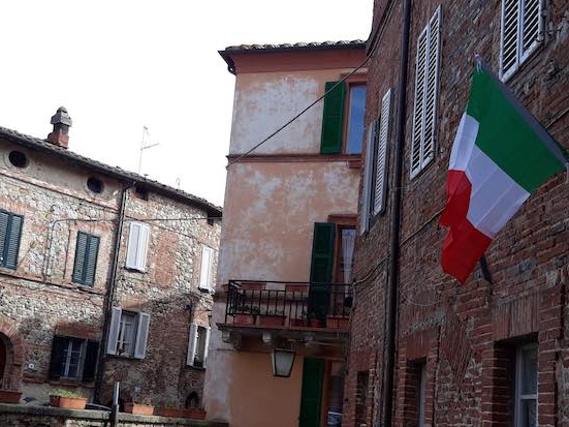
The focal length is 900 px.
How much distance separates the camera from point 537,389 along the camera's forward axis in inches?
193

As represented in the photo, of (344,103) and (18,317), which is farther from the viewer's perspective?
(18,317)

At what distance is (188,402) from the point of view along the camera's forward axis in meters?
26.9

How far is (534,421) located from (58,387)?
1928 cm

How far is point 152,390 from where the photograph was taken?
2548 cm

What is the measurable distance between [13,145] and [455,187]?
1897cm

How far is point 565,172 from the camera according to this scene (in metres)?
4.69

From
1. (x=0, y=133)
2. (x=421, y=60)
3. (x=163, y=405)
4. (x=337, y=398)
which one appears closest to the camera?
(x=421, y=60)

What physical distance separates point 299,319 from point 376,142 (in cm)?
619

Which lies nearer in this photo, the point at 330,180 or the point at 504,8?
the point at 504,8

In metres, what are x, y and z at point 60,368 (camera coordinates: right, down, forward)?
(-5.75, 3.98, 23.07)

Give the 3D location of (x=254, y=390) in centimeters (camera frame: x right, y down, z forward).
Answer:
(-58, 341, 1736)

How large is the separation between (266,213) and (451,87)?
1109 cm

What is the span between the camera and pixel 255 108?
61.9 ft

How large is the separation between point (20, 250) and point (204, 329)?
7646 millimetres

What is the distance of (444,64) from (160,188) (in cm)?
1866

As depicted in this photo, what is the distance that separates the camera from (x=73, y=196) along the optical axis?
2350 cm

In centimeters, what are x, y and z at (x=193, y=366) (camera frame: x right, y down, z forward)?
(-275, 462, 2719)

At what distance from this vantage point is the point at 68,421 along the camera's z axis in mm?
16257

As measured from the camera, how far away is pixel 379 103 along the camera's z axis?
1120cm

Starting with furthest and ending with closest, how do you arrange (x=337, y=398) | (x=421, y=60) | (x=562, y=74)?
(x=337, y=398) → (x=421, y=60) → (x=562, y=74)

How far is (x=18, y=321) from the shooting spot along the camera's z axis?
22.1 metres
